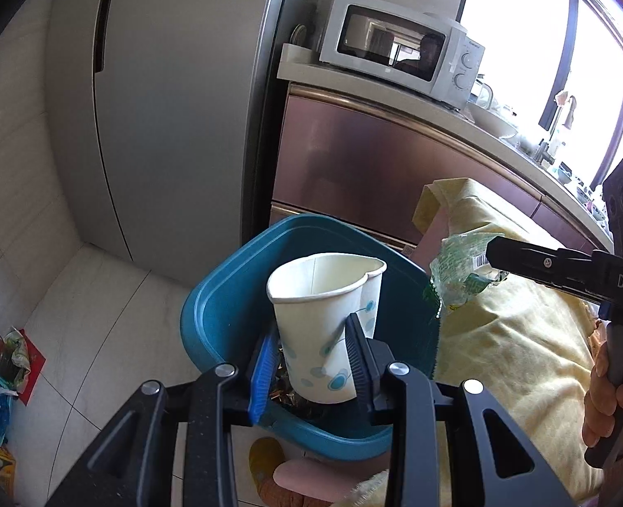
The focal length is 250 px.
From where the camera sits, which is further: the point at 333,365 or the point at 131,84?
the point at 131,84

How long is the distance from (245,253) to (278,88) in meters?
0.47

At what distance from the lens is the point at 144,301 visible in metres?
0.81

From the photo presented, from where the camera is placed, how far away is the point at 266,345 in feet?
0.32

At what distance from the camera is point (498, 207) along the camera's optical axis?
309 millimetres

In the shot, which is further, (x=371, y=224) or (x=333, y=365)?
(x=371, y=224)

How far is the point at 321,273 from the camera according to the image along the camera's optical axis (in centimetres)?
15.2

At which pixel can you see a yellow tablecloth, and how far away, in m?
(509,333), 0.136 m

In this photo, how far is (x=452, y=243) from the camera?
23.2 cm

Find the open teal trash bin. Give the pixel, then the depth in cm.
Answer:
(221, 296), 20.6 cm

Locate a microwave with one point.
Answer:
[398,45]

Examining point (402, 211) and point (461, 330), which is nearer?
point (461, 330)

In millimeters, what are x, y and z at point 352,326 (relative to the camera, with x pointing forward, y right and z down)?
(108, 18, 32)

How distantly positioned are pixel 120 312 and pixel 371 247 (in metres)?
0.96

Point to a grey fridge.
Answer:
(172, 115)

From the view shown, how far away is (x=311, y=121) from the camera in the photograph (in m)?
0.52

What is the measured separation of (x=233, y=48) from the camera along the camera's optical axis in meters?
0.34

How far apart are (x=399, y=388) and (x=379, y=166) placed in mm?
560

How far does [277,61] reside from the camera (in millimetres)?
439

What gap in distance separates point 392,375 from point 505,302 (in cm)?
16.0

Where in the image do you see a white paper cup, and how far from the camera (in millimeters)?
[326,321], 111 millimeters

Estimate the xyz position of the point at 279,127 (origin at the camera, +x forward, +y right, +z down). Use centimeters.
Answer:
(57.3, -7.9, -31.4)
